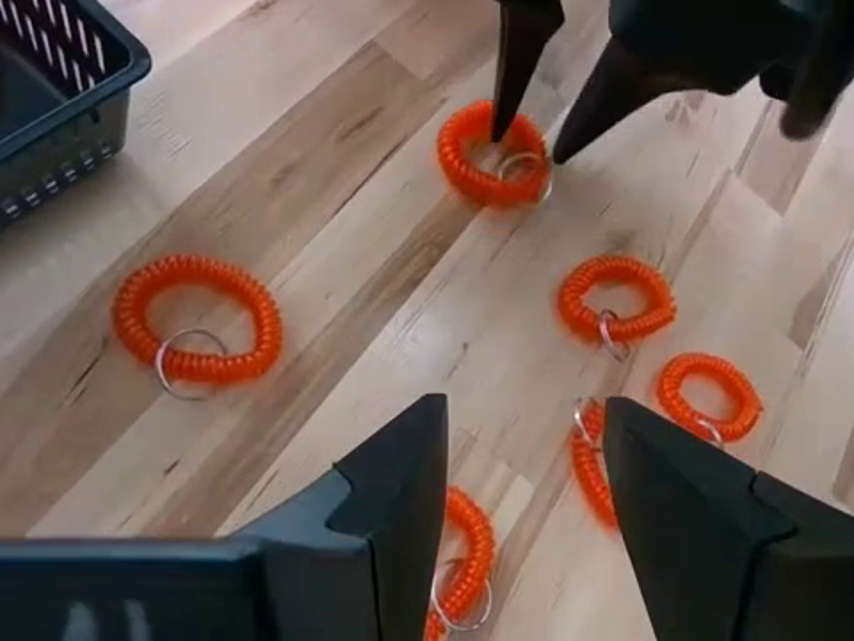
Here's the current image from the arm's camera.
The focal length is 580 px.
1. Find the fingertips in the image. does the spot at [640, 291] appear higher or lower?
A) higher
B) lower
A
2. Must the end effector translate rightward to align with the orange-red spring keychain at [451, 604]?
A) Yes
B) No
B
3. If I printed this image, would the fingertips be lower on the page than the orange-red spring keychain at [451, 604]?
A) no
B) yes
A
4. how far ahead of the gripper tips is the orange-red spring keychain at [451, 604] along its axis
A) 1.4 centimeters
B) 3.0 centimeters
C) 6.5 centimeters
C
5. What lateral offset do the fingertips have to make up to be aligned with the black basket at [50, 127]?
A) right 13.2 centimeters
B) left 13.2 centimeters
B
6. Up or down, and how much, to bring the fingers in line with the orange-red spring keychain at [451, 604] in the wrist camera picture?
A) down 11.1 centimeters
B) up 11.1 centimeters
A
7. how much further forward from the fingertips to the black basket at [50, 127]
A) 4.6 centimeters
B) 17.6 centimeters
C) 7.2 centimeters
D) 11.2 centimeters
C
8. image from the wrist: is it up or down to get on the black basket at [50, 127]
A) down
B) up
B
